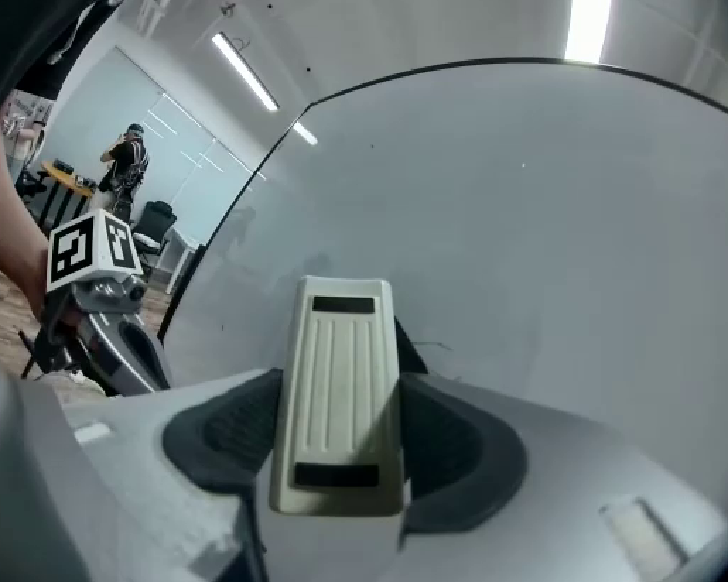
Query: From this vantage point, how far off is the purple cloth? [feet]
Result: This photo doesn't show any purple cloth.
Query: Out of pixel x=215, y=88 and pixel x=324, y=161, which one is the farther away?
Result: I think pixel x=215, y=88.
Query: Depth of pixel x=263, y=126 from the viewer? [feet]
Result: Depth: 10.1 ft.
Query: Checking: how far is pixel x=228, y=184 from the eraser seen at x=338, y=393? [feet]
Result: ~14.9 ft
